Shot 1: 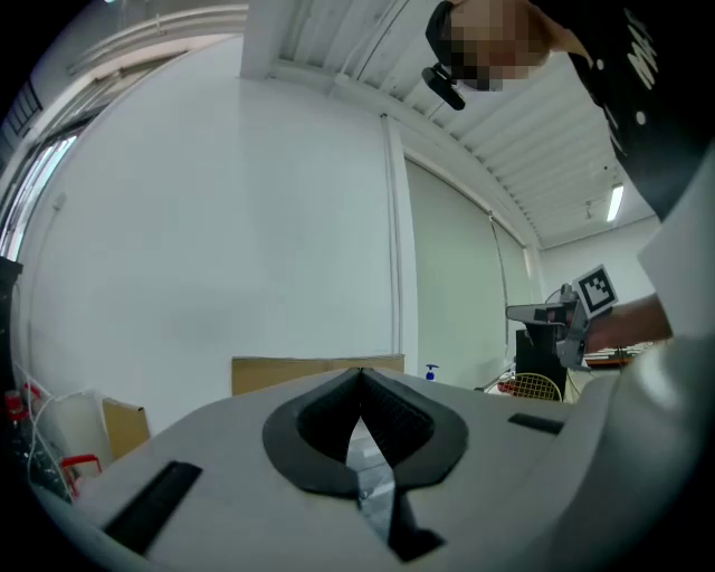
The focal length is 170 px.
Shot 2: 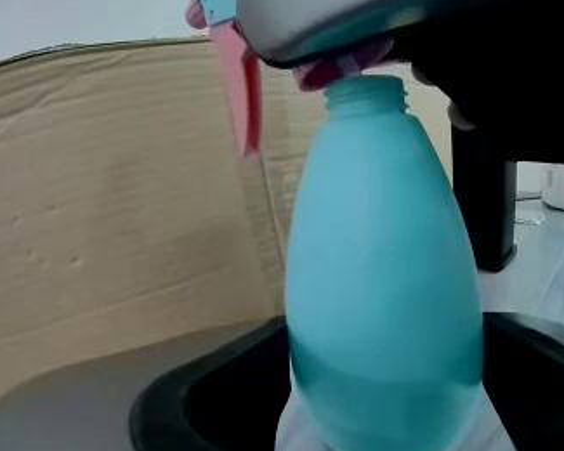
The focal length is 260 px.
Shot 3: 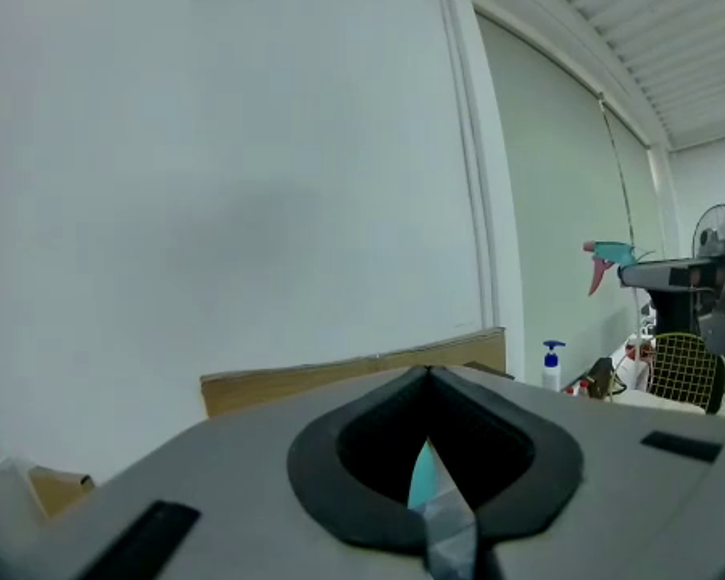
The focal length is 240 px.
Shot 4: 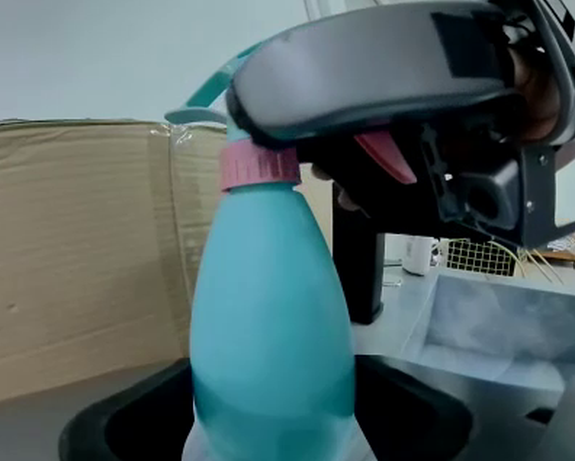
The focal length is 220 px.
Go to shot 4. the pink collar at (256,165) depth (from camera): 0.07 m
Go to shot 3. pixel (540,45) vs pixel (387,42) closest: pixel (387,42)
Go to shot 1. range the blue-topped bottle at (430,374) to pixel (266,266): 0.71 m
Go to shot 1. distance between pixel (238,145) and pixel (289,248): 0.57 m
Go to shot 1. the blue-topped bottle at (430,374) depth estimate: 0.57 m
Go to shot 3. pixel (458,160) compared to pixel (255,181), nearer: pixel (255,181)
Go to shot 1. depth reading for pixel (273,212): 0.56 m
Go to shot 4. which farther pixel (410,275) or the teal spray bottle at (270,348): pixel (410,275)
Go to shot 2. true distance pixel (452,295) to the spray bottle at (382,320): 0.02 m
